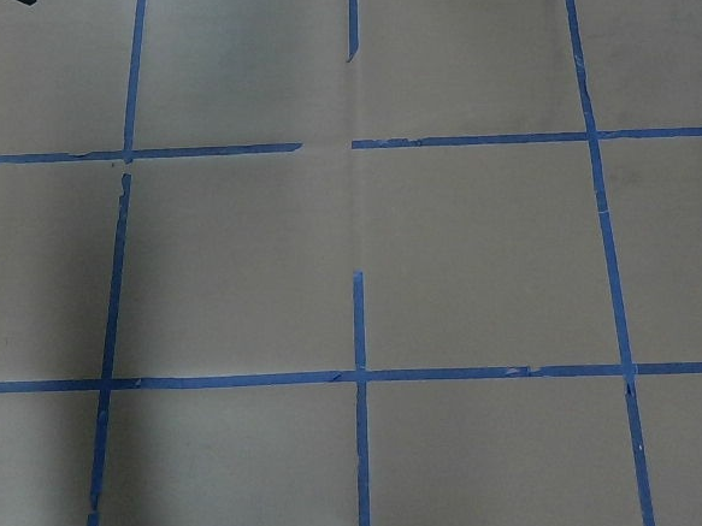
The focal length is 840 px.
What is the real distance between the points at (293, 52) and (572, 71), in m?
0.30
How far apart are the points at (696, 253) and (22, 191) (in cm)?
68.3
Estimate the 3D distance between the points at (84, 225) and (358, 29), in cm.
36.2
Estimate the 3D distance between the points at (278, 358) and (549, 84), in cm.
40.4
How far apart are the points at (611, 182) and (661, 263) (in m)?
0.09
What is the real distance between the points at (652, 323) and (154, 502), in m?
0.49
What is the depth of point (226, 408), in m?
0.78
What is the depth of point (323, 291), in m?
0.82
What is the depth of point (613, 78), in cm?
89.8
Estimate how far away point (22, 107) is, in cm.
92.7
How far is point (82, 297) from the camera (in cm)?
83.1
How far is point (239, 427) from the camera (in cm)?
77.3
